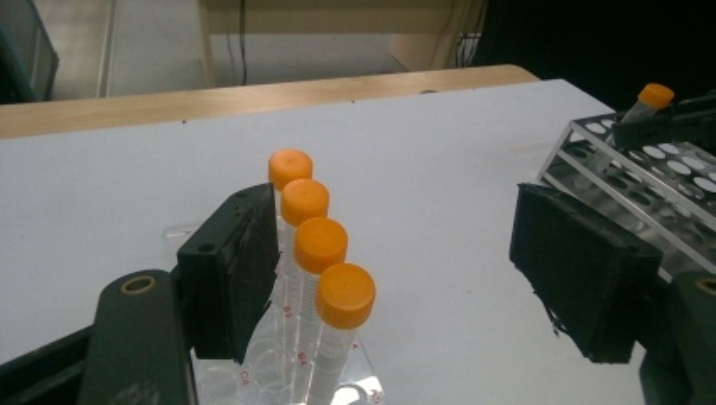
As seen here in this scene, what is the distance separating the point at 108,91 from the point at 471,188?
1.820 metres

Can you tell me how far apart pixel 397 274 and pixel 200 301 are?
0.727 feet

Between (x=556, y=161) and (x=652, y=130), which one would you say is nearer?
(x=652, y=130)

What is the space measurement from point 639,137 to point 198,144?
0.395 m

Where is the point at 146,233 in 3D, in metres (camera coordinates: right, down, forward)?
(-0.159, 0.024, 0.275)

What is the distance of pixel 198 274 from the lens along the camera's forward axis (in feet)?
0.225

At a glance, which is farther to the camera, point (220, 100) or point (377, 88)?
point (377, 88)

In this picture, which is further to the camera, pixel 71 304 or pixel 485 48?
pixel 485 48

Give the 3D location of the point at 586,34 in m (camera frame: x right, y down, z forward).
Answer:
(0.681, -0.494, 1.071)

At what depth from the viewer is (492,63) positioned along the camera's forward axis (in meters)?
1.456

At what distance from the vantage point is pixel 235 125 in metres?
0.391

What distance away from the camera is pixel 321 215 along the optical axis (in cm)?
15.4

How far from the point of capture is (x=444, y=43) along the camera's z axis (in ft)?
5.692

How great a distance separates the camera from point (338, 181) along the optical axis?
1.142 feet

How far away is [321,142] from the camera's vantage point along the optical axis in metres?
0.389

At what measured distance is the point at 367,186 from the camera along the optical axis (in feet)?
1.143

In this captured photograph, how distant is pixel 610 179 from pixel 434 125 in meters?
0.192

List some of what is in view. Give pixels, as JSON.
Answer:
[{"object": "tubes", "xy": [313, 333]}]
